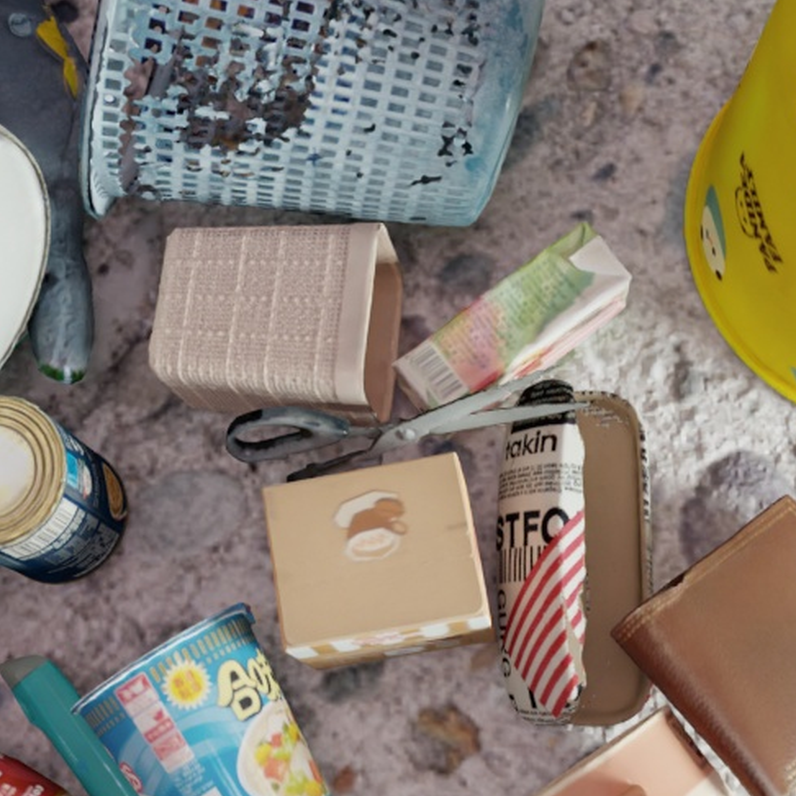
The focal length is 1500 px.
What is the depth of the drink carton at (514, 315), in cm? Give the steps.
Edges: (416, 405), (616, 256)
Physical size ≈ 12.6 cm
Size in pixels = √((616 - 416)² + (405 - 256)²) = 249 px
Depth = focal length · physical size / size in pixels = 1500 · 12.6 / 249 = 75.9 cm
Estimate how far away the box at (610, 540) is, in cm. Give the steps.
Edges: (562, 380), (565, 725)
Physical size ≈ 16.6 cm
Size in pixels = √((565 - 562)² + (725 - 380)²) = 345 px
Depth = focal length · physical size / size in pixels = 1500 · 16.6 / 345 = 72.2 cm
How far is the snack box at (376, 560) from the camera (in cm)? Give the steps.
Edges: (274, 581), (478, 544)
Physical size ≈ 9.8 cm
Size in pixels = √((478 - 274)² + (581 - 544)²) = 207 px
Depth = focal length · physical size / size in pixels = 1500 · 9.8 / 207 = 71.0 cm
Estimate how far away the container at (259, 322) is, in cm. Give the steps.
Edges: (151, 323), (400, 322)
Physical size ≈ 12.7 cm
Size in pixels = √((400 - 151)² + (323 - 322)²) = 249 px
Depth = focal length · physical size / size in pixels = 1500 · 12.7 / 249 = 76.5 cm
